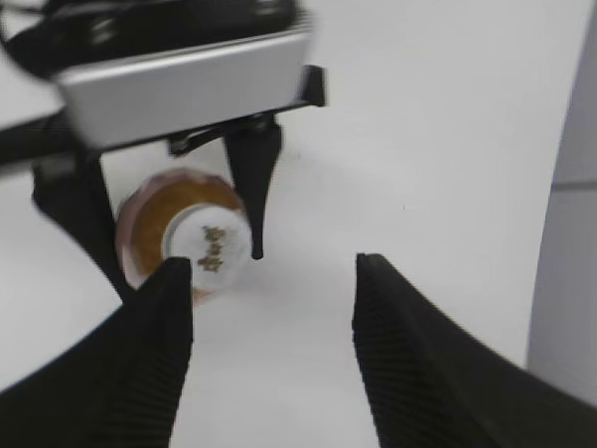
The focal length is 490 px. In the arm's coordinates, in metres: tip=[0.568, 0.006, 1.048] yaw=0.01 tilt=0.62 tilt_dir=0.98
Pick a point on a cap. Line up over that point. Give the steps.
Cap: at (211, 248)
Spot straight below the gripper: (209, 273)
Offset right in the image ≈ 0.000 m
Offset up in the image ≈ 0.009 m
Image right, in the arm's axes = (cos(yaw), sin(yaw)) = (cos(0.01), sin(0.01)) = (1.000, 0.010)
Image up, in the arm's axes = (-sin(yaw), cos(yaw)) = (-0.010, 1.000)
Move = offset right · image right + offset up · image up = 0.000 · (1.000, 0.010) + 0.009 · (-0.010, 1.000) = (0.000, 0.009) m
Goal = tip + move = (0.568, 0.006) + (0.000, 0.009) = (0.568, 0.015) m
Length of the move = √(0.000² + 0.009²) = 0.009 m
Already lined up (within 0.02 m)? 0.009 < 0.02, so yes
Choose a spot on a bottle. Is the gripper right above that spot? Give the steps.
Bottle: at (155, 221)
Spot straight below the gripper: (209, 273)
Offset right in the image ≈ -0.012 m
Offset up in the image ≈ 0.020 m
Image right, in the arm's axes = (cos(yaw), sin(yaw)) = (cos(0.01), sin(0.01)) = (1.000, 0.010)
Image up, in the arm's axes = (-sin(yaw), cos(yaw)) = (-0.010, 1.000)
Move = offset right · image right + offset up · image up = -0.012 · (1.000, 0.010) + 0.020 · (-0.010, 1.000) = (-0.012, 0.020) m
Goal = tip + move = (0.568, 0.006) + (-0.012, 0.020) = (0.556, 0.026) m
Length of the move = √((-0.012)² + 0.020²) = 0.023 m
Lined up (within 0.02 m)? 0.023 ≥ 0.02, so no
